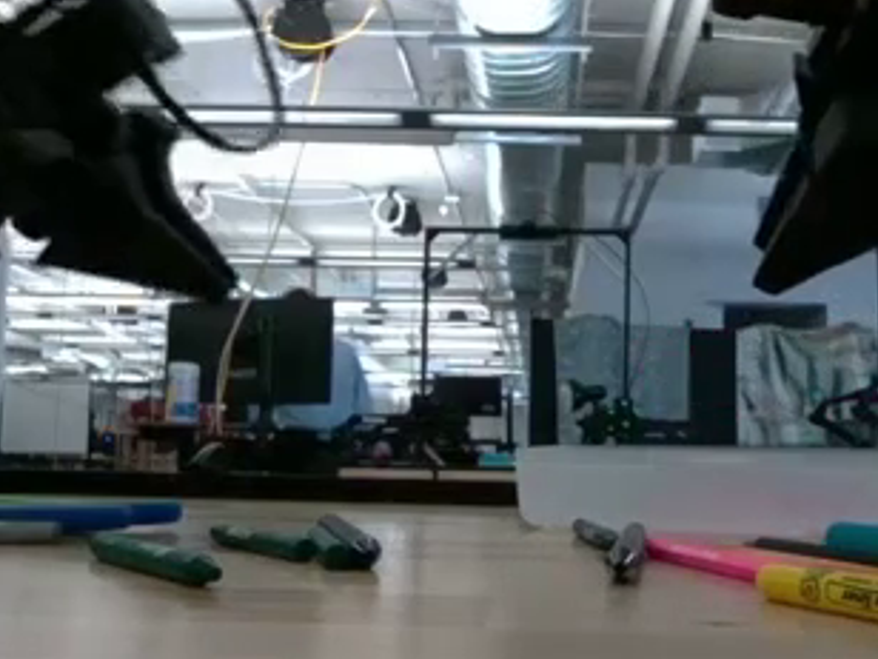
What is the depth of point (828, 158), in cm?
26.9
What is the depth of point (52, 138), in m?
0.340
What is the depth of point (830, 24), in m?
0.307
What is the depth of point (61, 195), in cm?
38.7
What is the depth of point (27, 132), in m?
0.335
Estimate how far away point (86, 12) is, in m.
0.387
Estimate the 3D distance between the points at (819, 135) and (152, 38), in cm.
28.1
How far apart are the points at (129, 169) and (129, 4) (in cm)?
6.8
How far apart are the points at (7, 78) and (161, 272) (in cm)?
9.8
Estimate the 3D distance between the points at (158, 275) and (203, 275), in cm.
2.0
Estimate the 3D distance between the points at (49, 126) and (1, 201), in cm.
3.4
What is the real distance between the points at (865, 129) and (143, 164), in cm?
33.5
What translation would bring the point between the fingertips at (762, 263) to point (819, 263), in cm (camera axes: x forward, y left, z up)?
-3.4, -1.3, -0.4
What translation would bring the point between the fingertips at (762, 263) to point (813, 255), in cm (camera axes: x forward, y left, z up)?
-3.6, -1.0, -0.1
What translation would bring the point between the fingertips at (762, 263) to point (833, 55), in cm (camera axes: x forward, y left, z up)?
-2.9, -2.0, 7.7
